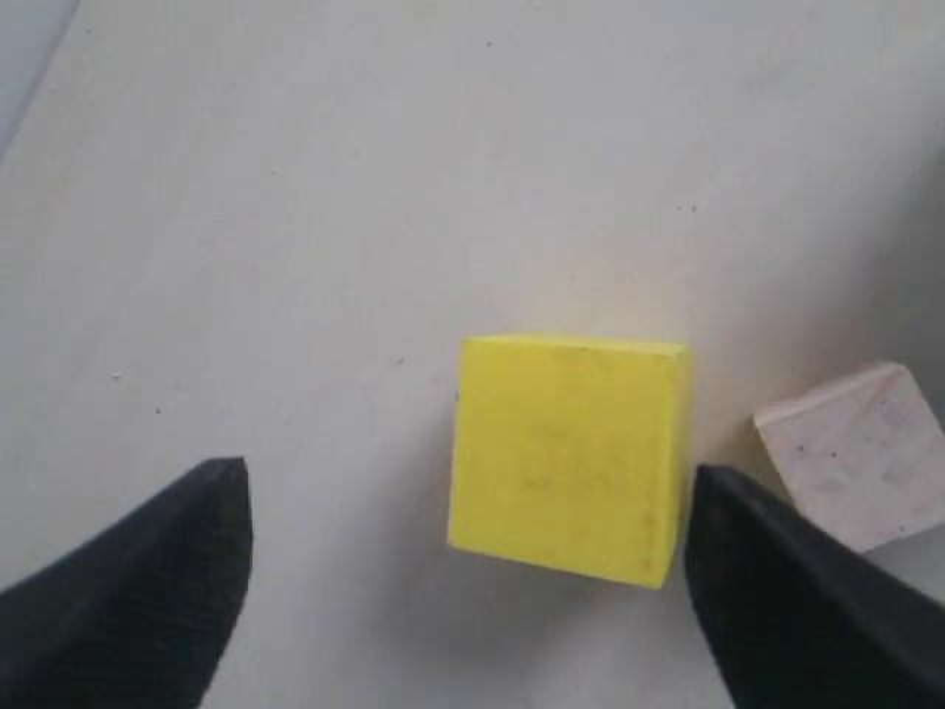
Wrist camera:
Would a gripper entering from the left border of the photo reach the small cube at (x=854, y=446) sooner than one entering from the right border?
no
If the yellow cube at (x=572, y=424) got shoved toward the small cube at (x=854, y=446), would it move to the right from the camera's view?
yes
